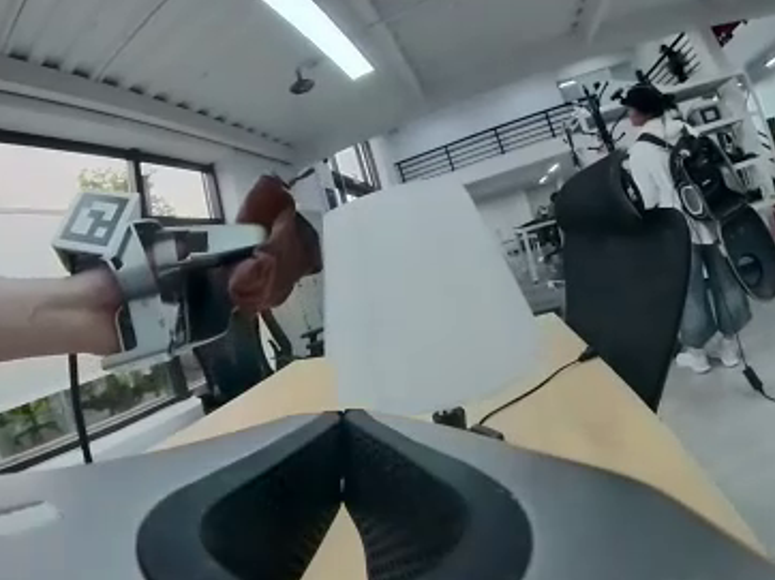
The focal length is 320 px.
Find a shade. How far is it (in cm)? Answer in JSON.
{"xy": [431, 328], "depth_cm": 21.9}
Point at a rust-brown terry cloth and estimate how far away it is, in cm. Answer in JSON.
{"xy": [264, 281], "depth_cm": 27.3}
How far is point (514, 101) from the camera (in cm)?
513.6
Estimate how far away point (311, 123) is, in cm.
373.6
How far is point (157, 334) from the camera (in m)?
0.23
